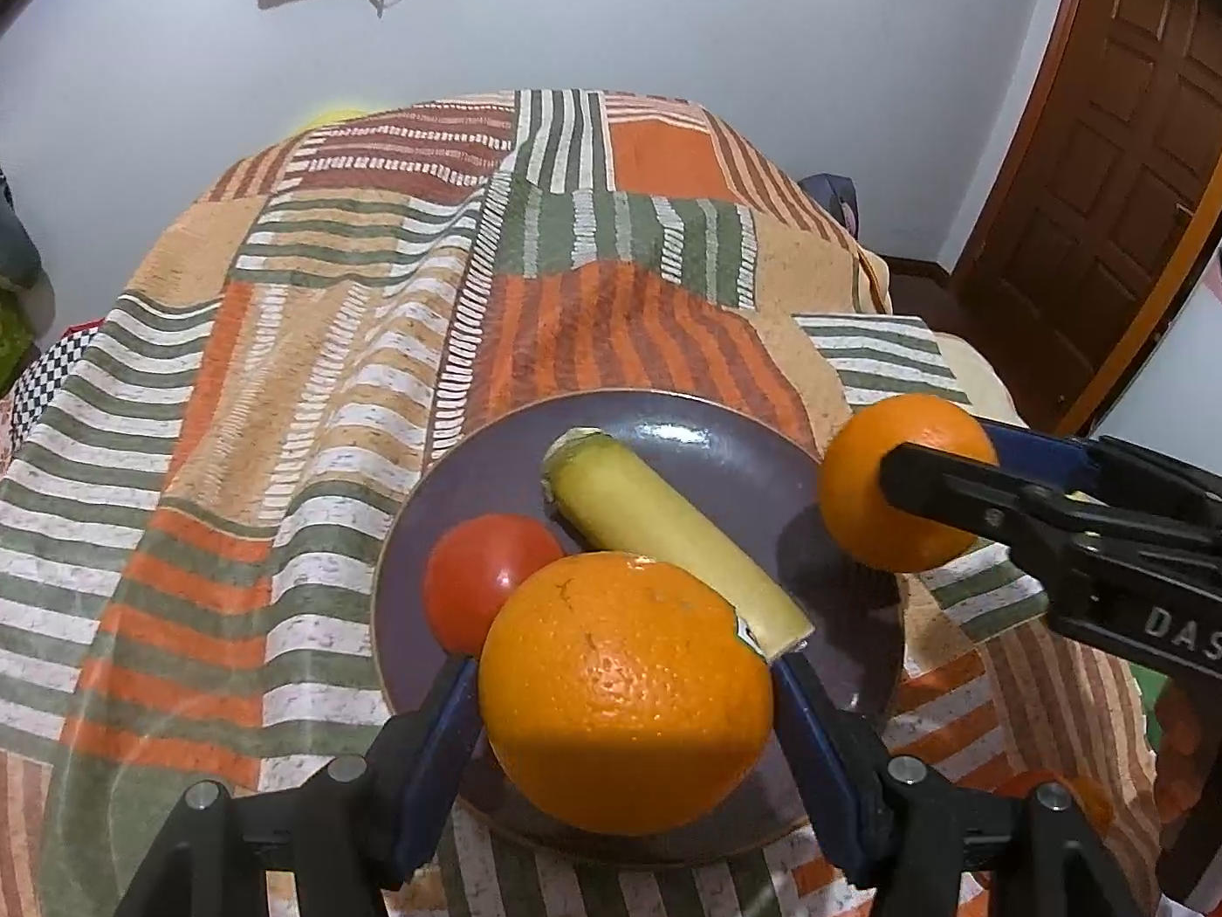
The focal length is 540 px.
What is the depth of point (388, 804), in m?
0.068
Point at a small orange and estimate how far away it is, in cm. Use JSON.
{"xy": [626, 703], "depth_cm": 9.2}
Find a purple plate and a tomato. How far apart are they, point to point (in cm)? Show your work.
Purple plate: at (723, 459), depth ≈ 22.9 cm
Tomato: at (476, 565), depth ≈ 15.0 cm
Offset across the image ≈ 9.3 cm
Depth offset = 22.9 − 15.0 = 7.9 cm
Distance = √(offset across the image² + depth offset²) = √(9.3² + 7.9²) = 12.2 cm
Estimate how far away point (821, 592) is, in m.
0.201
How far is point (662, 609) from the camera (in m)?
0.105
